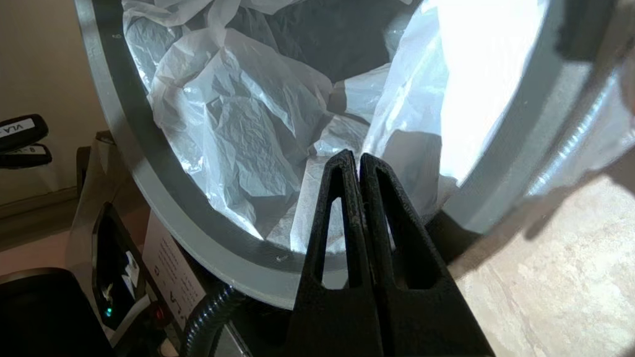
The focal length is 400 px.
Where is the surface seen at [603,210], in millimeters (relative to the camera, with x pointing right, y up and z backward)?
(225, -25, -307)

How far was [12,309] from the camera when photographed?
12.47 inches

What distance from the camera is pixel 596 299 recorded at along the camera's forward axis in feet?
1.057

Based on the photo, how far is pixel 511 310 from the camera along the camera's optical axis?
0.364 m

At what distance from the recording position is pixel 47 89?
0.999 metres

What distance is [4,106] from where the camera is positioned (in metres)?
0.996

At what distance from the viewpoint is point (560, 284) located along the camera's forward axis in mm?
340

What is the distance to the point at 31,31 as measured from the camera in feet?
3.050

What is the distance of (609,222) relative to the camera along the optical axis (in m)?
0.306

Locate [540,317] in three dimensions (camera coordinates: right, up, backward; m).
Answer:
(0.199, -0.124, -0.350)

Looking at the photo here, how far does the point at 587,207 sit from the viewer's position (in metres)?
0.315
